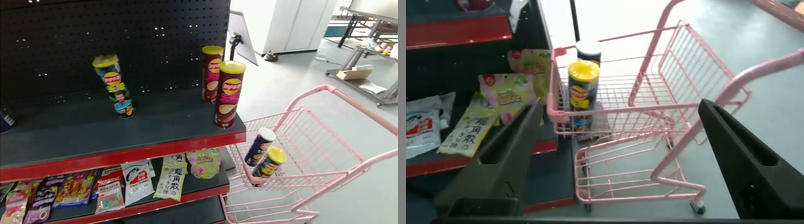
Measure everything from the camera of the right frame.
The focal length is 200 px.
(1) the depth at point (781,45), in m?
Solution: 2.11 meters
(2) So how far away from us is the yellow-lid can at (583,87) in this picture, in m?
Solution: 0.44 meters
(3) How far away does point (759,121) sit from the point where this was shot, in m?
Solution: 1.43 meters
(4) What depth does the camera see point (624,9) at, in m?
Solution: 2.69 meters
(5) depth check: point (436,88) vs point (770,123), which is farther
Solution: Point (770,123)
